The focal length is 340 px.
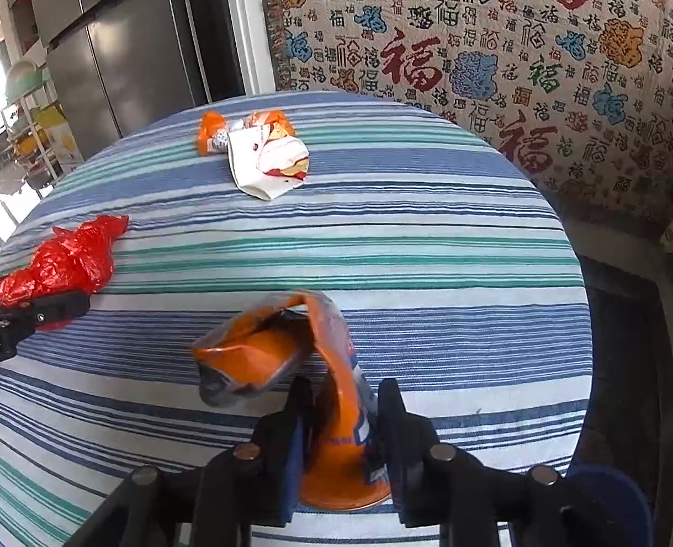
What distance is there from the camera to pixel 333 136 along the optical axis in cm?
35.5

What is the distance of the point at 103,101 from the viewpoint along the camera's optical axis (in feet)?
2.761

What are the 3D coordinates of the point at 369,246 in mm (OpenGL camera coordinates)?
(22, 19, -233)

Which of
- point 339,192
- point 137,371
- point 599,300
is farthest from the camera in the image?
point 599,300

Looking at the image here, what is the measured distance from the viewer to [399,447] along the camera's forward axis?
3.09 inches

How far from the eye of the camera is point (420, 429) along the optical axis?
85 millimetres

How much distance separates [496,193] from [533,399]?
0.190 m

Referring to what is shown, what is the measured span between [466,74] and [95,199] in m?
0.617

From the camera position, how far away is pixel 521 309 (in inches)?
7.49

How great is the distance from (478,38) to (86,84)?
1.179 meters

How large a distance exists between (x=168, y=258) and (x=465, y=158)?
29.2 centimetres

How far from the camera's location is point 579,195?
1.889 feet

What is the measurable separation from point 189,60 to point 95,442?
856 mm

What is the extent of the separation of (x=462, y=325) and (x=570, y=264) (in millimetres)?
117

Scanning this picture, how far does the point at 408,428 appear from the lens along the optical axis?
8.6 cm

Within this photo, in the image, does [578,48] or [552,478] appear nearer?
[552,478]

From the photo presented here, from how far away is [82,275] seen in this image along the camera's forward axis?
0.466ft

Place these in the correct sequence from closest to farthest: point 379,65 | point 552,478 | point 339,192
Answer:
point 552,478 → point 339,192 → point 379,65

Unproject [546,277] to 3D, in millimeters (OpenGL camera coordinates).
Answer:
(147, -1, -207)

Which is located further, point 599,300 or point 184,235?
point 599,300

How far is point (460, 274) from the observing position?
21.2 centimetres

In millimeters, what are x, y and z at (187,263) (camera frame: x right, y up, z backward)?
(-108, 9, -232)
